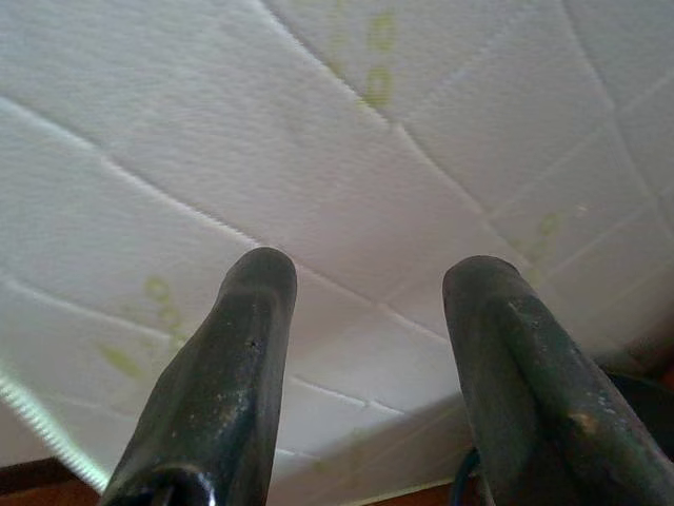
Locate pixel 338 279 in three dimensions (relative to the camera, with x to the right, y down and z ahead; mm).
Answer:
(0, 19, 312)

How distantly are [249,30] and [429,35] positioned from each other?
90 millimetres

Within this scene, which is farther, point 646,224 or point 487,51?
point 646,224

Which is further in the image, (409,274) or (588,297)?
(588,297)

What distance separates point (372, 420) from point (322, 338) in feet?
0.522

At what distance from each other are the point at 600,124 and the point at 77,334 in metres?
0.381

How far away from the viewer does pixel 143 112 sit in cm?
21.0

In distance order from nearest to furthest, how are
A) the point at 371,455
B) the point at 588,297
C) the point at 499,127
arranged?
1. the point at 499,127
2. the point at 588,297
3. the point at 371,455

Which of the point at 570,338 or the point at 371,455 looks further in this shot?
the point at 371,455

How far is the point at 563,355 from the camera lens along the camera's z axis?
61mm

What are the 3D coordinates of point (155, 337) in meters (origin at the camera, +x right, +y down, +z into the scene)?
(-0.134, 0.061, 0.310)

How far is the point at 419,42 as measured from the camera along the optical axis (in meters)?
0.217

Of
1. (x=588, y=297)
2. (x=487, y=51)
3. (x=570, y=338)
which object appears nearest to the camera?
(x=570, y=338)

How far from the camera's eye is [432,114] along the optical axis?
244 mm

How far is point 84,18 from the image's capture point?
0.594 ft

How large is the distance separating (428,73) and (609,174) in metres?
0.174

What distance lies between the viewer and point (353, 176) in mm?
258

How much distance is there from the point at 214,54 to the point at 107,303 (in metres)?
0.178

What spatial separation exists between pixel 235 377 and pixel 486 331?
0.044 meters

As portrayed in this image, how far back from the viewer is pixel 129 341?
30.7 cm

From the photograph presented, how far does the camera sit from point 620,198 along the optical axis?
12.88 inches

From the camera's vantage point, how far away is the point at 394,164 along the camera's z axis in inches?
10.24

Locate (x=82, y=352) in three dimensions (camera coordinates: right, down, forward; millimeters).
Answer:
(-185, 71, 305)
